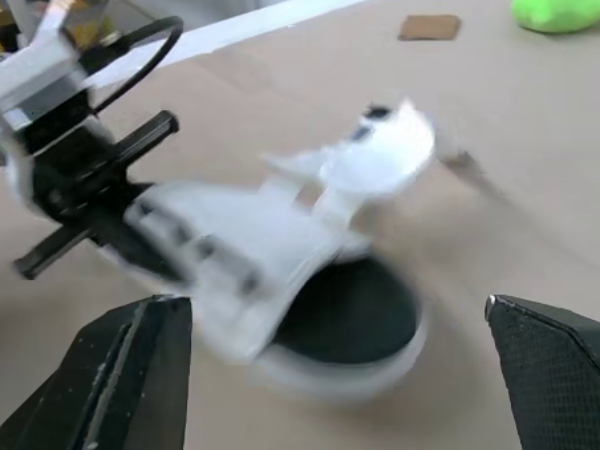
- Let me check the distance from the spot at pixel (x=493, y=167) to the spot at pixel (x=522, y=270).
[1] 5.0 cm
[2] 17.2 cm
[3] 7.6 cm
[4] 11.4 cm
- [4] 11.4 cm
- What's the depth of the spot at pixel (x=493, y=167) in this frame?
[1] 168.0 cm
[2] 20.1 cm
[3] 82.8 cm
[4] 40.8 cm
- [4] 40.8 cm
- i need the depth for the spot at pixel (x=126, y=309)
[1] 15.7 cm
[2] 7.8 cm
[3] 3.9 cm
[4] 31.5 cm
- [2] 7.8 cm
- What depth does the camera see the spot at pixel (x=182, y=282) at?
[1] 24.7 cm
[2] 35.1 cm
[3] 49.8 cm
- [1] 24.7 cm
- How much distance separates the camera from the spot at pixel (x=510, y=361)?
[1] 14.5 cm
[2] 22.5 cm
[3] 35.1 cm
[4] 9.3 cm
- [4] 9.3 cm
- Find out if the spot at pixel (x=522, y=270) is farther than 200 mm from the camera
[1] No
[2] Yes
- [2] Yes
